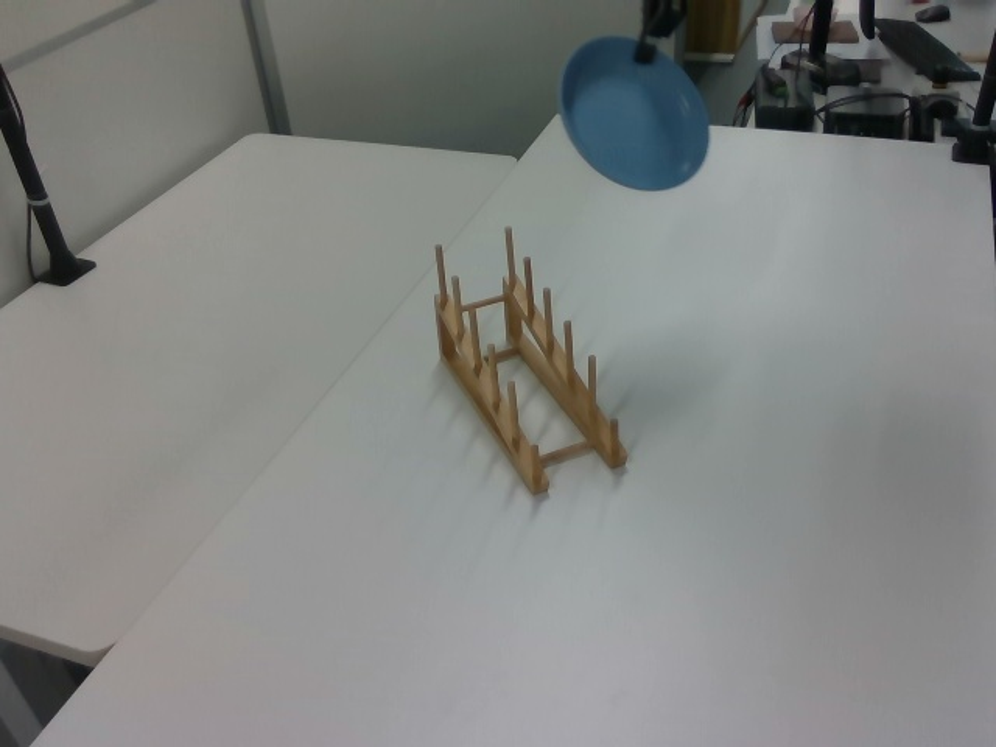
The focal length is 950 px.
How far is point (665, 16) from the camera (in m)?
1.038
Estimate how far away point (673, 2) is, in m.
1.032
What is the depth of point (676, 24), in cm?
105.1
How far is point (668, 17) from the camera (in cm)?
104.1
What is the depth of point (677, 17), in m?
1.038
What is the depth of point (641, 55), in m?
1.116
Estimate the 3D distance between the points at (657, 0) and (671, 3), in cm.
4.0
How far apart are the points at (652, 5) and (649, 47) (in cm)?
5.1
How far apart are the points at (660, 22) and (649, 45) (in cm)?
5.6
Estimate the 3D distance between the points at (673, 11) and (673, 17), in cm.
1.0
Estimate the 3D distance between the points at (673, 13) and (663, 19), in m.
0.015
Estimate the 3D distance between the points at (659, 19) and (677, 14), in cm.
2.2
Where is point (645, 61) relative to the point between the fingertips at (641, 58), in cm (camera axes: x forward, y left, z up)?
-0.7, -0.3, -0.6
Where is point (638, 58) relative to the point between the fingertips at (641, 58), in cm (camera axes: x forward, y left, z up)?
-1.0, 0.5, -0.3
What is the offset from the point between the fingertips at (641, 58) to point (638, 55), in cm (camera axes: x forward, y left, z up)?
-1.3, 0.6, -0.1
